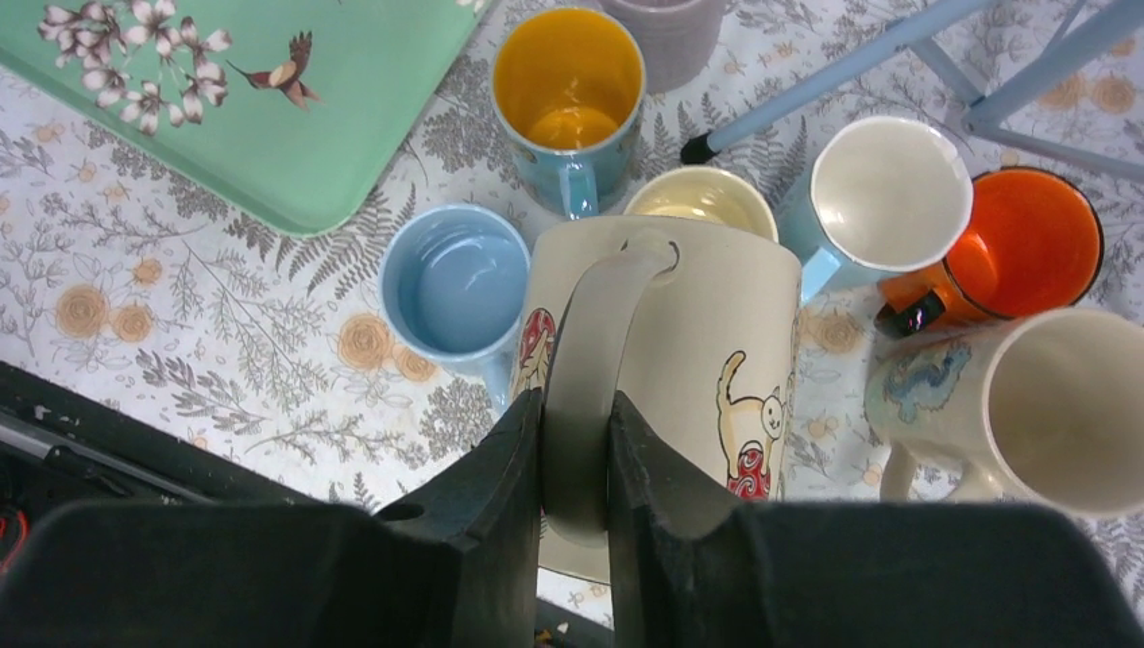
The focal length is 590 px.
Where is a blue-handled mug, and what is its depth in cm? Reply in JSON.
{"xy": [569, 80], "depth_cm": 37.2}
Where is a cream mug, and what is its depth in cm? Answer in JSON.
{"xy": [621, 263], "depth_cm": 14.4}
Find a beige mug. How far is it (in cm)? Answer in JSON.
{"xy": [696, 192], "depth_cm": 34.9}
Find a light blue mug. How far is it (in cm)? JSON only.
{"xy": [872, 212], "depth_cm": 32.6}
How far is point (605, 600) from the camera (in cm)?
39.0
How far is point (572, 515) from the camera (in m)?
0.13
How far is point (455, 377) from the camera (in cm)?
41.0
